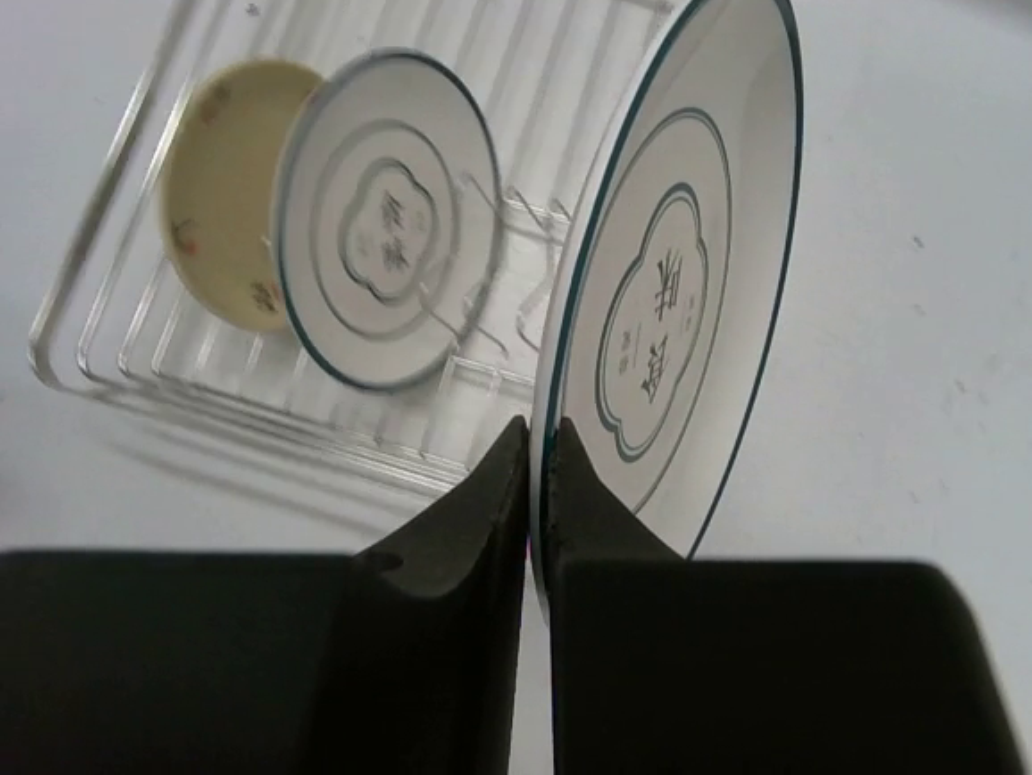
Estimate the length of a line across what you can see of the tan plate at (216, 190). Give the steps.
Physical size ≈ 13.5 cm
Edge pixels: (215, 312), (250, 61)
Apparent size = sqrt((250 - 215)^2 + (312 - 61)^2) = 253 px
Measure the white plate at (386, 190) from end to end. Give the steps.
Physical size ≈ 18.6 cm
Edge pixels: (387, 50), (387, 388)
Apparent size = 388 - 50 = 338 px
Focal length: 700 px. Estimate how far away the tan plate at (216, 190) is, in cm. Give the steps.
Depth = focal length * physical size / apparent size = 700 * 13.5 / 253 = 37.4 cm
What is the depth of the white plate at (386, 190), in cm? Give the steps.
Depth = focal length * physical size / apparent size = 700 * 18.6 / 338 = 38.5 cm
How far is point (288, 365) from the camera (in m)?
0.46
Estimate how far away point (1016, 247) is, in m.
0.49
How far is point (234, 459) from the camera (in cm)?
44.9
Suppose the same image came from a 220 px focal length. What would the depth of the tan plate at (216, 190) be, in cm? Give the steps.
Depth = focal length * physical size / apparent size = 220 * 13.5 / 253 = 11.7 cm
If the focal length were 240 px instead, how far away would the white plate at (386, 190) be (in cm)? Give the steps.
Depth = focal length * physical size / apparent size = 240 * 18.6 / 338 = 13.2 cm
